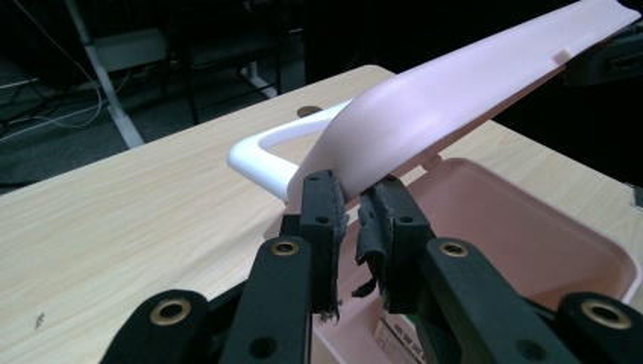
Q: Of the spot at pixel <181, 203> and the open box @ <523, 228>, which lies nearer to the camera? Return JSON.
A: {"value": "open box @ <523, 228>"}
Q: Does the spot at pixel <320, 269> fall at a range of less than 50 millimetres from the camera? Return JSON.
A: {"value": false}
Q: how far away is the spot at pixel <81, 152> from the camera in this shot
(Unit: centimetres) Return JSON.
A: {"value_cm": 146.5}
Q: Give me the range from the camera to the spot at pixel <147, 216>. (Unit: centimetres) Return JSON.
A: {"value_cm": 40.8}
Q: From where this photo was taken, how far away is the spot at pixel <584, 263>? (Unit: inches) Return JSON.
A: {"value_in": 10.3}
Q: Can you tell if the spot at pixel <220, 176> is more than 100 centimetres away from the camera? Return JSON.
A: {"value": false}
